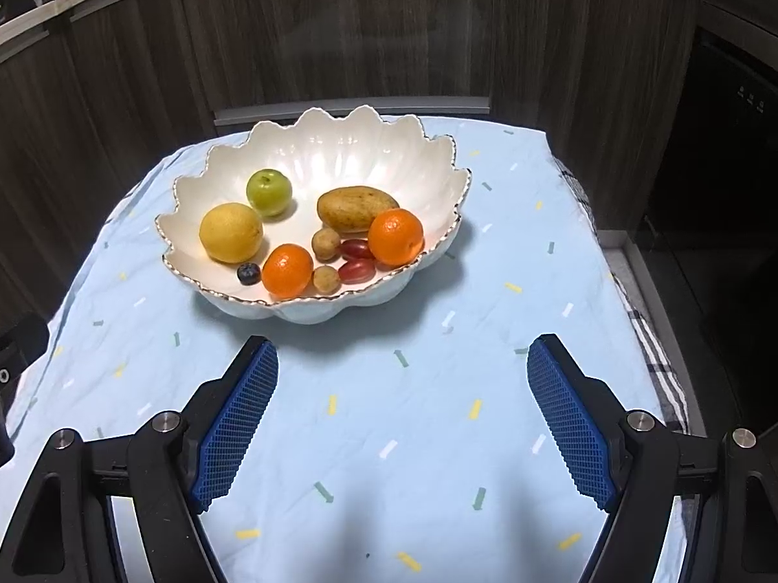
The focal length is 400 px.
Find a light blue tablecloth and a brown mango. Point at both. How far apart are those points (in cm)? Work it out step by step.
Light blue tablecloth: pixel (396, 407), depth ≈ 25.1 cm
Brown mango: pixel (355, 208), depth ≈ 35.3 cm
Gap across the image ≈ 14.4 cm
Depth gap = 35.3 - 25.1 = 10.2 cm
Distance = √(gap across the image² + depth gap²) = √(14.4² + 10.2²) = 17.6 cm
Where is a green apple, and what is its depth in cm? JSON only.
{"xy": [268, 190], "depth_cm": 37.6}
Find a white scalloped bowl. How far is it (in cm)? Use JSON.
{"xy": [331, 139], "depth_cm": 44.2}
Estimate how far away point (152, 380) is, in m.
0.26
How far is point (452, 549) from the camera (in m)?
0.17
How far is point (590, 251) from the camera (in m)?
0.33
